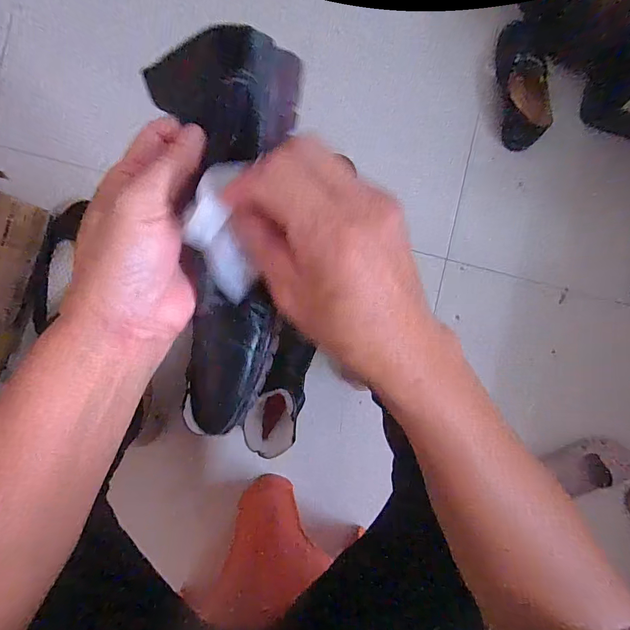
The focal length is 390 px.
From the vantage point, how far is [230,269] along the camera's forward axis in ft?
0.618

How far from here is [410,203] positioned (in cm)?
86.0

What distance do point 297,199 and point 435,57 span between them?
824 millimetres

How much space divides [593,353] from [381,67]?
0.810 meters

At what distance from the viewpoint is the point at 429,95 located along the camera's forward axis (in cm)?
79.5

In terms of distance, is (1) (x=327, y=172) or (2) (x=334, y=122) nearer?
(1) (x=327, y=172)

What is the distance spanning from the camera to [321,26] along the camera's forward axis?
2.669ft

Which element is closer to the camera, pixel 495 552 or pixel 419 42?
pixel 495 552

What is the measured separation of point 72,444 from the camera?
0.193 metres

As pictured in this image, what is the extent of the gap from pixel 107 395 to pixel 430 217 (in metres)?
0.775

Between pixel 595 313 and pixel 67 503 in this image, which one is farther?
pixel 595 313

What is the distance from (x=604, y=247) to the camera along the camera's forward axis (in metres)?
0.908

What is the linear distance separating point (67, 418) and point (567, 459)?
93.4cm

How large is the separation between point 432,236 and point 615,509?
62.4 centimetres

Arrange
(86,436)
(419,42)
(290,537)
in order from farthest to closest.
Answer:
(419,42)
(290,537)
(86,436)

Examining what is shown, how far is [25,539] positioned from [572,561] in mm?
278

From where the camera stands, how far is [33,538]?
0.637 ft

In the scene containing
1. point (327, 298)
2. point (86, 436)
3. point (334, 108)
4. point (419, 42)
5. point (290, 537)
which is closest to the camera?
point (327, 298)

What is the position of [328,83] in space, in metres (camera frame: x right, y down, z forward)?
(0.029, -0.521, 0.869)

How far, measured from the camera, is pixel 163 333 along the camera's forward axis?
0.196m

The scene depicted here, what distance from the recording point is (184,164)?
18.3 cm

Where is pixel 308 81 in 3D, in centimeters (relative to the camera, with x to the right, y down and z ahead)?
(-1.4, -52.6, 87.2)

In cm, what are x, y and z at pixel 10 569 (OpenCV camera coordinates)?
(-14.9, 12.5, 19.0)
